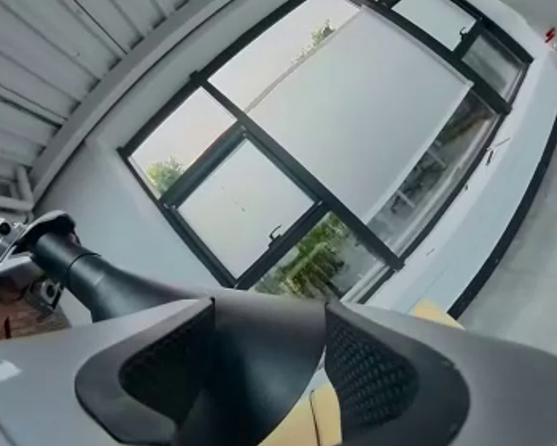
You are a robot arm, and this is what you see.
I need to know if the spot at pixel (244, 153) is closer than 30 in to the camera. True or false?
False.
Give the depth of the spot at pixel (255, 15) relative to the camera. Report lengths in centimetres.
163 cm from the camera.
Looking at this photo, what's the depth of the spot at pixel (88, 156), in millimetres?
Its depth is about 1541 mm.
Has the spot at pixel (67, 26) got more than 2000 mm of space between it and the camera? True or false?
False.
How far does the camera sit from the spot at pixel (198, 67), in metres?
About 1.70 m.
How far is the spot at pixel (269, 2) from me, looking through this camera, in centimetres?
160 cm from the camera.
